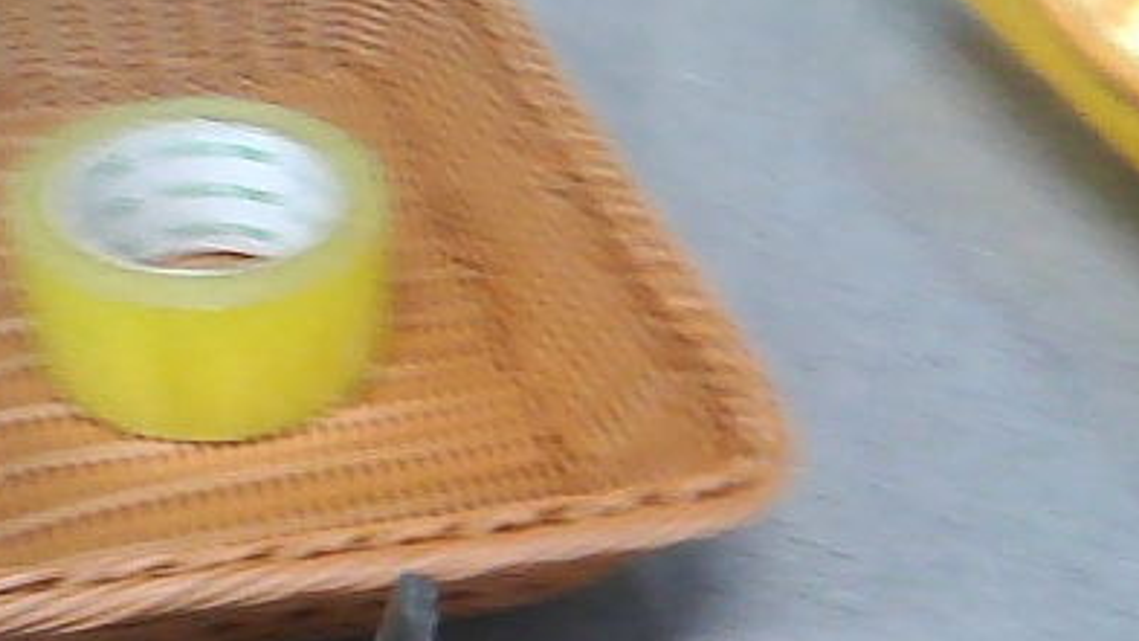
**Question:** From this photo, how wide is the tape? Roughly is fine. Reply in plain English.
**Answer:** It's about 10 cm across.

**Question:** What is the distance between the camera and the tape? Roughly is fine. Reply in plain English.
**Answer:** It's about 46 cm away.

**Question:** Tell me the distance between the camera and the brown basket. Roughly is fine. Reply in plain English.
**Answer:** It's 41 cm away.

